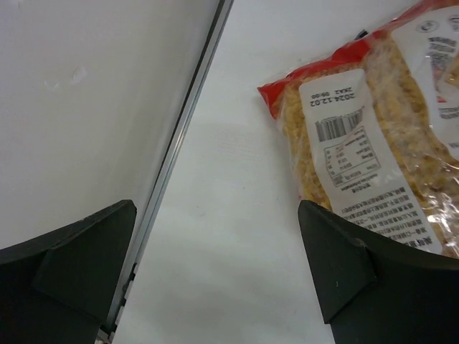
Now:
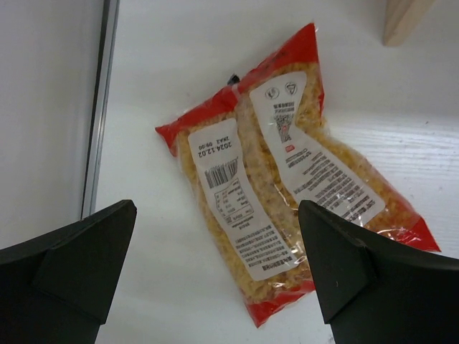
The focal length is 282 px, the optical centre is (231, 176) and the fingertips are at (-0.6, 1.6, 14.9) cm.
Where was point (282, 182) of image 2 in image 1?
[433, 130]
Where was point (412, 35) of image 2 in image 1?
out of view
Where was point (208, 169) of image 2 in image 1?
[320, 120]
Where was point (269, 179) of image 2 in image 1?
[411, 124]
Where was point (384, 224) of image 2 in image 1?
out of view
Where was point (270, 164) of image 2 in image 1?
[417, 104]
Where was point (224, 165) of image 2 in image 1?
[343, 116]
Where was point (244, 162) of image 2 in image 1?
[375, 108]
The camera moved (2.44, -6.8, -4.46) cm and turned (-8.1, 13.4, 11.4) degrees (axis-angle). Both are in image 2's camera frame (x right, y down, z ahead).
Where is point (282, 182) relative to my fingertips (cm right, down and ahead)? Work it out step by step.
In image 1: (433, 130)
Lens distortion: small
Without the rotation = (433, 130) rotated by (8.1, -13.4, -11.4) degrees = (337, 66)
Disparity in y = 66 - 182 = -116 px
Pixels from centre = 66 - 176 = -110 px
Depth = (focal length × move down - pixels from centre × move ahead) / disparity = (282 × (-6.8) - (-110) × (-4.46)) / (-116) = (-1917.6 - 490.6) / (-116) = -2408.2 / (-116) = 20.8 cm
Right of the camera = (x - centre x) × depth / focal length = (282 - 231) × 20.8 / 282 = 3.8 cm
Down from the camera = (y - centre y) × depth / focal length = (182 - 176) × 20.8 / 282 = 0.4 cm
Offset = (right, down, depth) - fingertips = (3.8, 0.4, 20.8) - (-0.6, 1.6, 14.9) = (4.4, -1.2, 5.9) cm
If I closed now, would that point be between the fingertips? no
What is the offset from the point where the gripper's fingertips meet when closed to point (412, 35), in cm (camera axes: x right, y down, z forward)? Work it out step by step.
In image 1: out of view, so can't triangulate
Depth ≈ 25.8 cm
Right of the camera ≈ 16.9 cm
Down from the camera ≈ -13.1 cm
Offset = (right, down, depth) - fingertips = (16.9, -13.1, 25.8) - (-0.6, 1.6, 14.9) = (17.5, -14.7, 10.9) cm
If I closed now, would that point be between the fingertips? no
